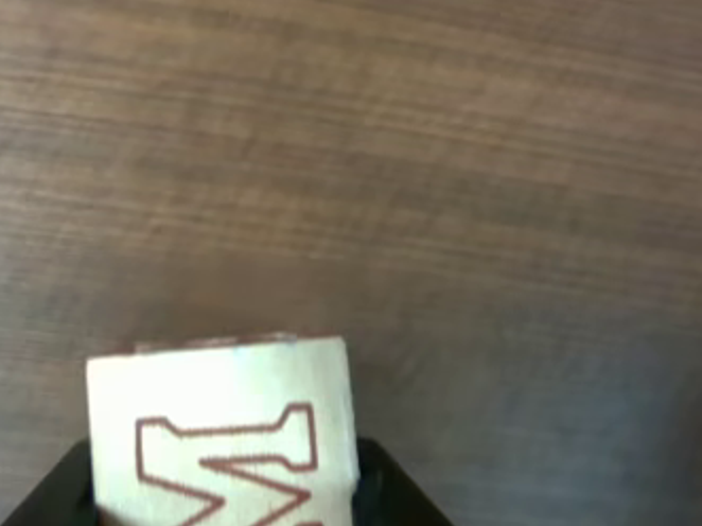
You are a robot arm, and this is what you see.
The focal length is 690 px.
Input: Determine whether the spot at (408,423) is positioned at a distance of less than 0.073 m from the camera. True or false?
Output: false
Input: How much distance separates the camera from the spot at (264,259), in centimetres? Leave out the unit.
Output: 11.0
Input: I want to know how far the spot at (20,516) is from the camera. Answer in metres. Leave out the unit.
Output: 0.067
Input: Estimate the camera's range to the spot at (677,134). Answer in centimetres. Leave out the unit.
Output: 13.4
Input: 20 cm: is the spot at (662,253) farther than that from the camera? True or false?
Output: false
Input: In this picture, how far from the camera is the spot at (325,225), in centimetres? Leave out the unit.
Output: 11.3
